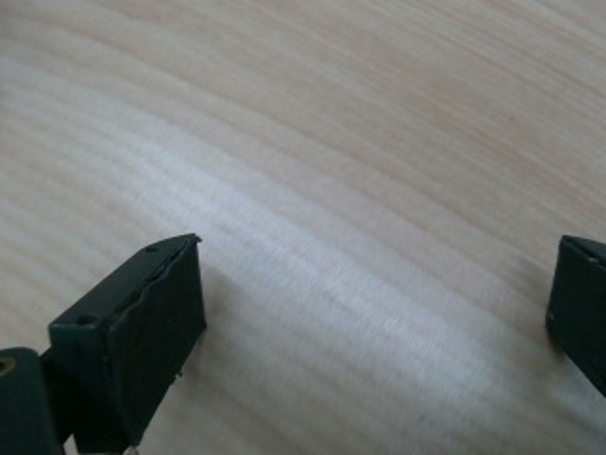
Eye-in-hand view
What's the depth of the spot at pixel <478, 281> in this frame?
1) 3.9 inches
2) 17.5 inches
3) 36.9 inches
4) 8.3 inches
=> 1)
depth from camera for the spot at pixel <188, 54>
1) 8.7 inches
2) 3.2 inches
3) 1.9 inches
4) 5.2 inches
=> 4)
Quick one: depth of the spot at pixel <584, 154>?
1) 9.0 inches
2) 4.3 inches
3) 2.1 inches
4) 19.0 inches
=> 2)
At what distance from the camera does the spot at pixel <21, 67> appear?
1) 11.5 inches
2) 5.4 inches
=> 2)
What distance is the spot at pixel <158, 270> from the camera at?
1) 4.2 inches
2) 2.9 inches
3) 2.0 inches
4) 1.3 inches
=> 2)
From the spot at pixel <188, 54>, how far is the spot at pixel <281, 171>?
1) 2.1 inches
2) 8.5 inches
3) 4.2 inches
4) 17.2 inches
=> 1)
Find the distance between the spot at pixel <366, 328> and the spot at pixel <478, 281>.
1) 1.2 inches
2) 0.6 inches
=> 1)
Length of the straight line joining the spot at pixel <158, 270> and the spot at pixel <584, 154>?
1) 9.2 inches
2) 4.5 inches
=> 2)
